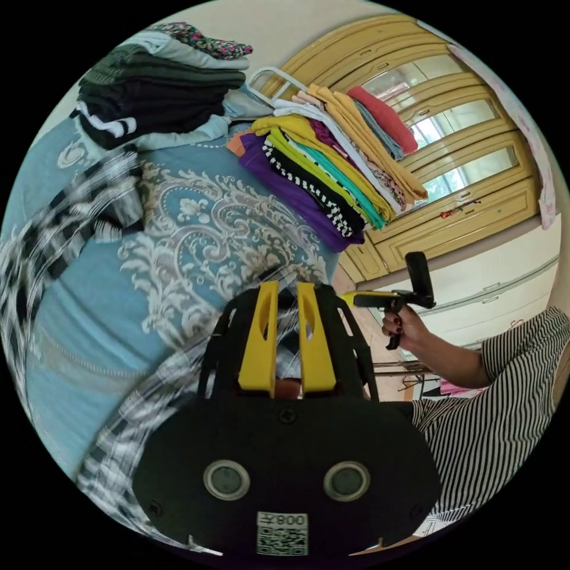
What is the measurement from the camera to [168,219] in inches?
10.45

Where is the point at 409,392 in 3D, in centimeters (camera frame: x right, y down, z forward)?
(315.9, 260.0, 311.6)

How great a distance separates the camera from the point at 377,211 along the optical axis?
0.441 meters

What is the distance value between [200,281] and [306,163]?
429 millimetres

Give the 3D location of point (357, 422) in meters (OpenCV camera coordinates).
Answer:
(0.024, 0.045, 0.044)

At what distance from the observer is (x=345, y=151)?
0.350 meters

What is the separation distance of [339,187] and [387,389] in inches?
145.04

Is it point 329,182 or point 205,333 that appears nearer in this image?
point 205,333

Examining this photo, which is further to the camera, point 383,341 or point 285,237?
point 383,341

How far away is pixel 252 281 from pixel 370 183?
433mm

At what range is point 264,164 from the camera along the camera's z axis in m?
0.409

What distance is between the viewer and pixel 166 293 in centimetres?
24.0

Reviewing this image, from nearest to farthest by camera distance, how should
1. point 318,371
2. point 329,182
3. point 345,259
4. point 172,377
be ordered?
point 318,371
point 172,377
point 329,182
point 345,259

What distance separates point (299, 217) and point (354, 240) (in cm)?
20.4

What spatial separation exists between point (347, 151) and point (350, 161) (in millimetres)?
31

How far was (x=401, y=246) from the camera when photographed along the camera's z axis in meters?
1.577

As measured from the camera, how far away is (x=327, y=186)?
1.464 ft

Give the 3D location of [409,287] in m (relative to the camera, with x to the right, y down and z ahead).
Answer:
(1.523, -0.045, 1.757)

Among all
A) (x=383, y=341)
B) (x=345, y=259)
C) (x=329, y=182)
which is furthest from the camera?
(x=383, y=341)

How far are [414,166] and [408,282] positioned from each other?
1323mm

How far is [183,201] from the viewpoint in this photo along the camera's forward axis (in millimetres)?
291

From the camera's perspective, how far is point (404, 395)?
3.160 metres
